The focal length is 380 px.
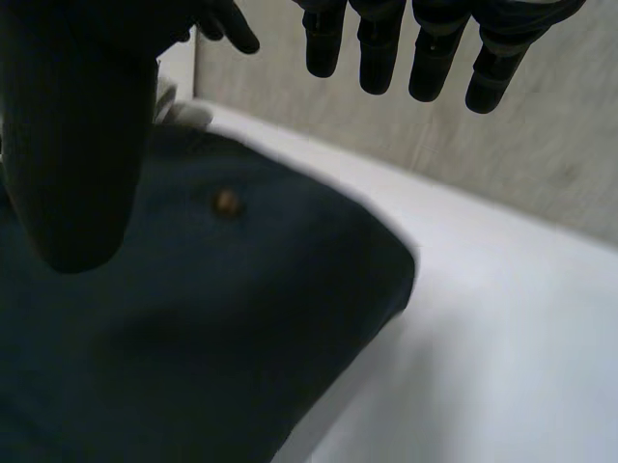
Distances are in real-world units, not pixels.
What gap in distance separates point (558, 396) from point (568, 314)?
11.3 cm

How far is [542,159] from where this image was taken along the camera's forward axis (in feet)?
1.699

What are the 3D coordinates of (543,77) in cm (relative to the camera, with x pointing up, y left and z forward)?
(19.7, -31.0, 49.3)

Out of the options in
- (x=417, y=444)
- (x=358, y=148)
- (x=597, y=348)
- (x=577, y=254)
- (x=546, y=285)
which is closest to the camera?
(x=417, y=444)

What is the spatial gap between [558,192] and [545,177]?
2.6cm

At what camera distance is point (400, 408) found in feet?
0.661

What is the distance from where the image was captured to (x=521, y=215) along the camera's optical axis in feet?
1.793

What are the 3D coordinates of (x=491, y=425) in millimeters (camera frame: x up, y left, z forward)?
(-105, -99, 201)

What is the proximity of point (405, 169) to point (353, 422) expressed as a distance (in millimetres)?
517

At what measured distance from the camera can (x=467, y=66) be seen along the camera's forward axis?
0.544m

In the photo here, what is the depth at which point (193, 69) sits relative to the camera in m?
0.882

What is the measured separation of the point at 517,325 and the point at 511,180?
0.329m

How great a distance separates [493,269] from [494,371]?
151 millimetres

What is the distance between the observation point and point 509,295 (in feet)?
1.065

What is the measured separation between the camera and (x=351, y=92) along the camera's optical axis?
668 millimetres

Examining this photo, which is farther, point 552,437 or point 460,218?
point 460,218

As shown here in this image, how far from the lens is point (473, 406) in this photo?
210mm

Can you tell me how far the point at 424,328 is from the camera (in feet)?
0.867

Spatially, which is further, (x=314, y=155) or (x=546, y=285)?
(x=314, y=155)

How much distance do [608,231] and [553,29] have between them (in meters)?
0.269

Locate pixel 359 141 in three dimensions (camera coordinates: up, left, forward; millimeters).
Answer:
(157, -97, 685)

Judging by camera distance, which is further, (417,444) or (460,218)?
(460,218)

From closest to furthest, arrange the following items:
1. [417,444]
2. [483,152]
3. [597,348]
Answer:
[417,444]
[597,348]
[483,152]
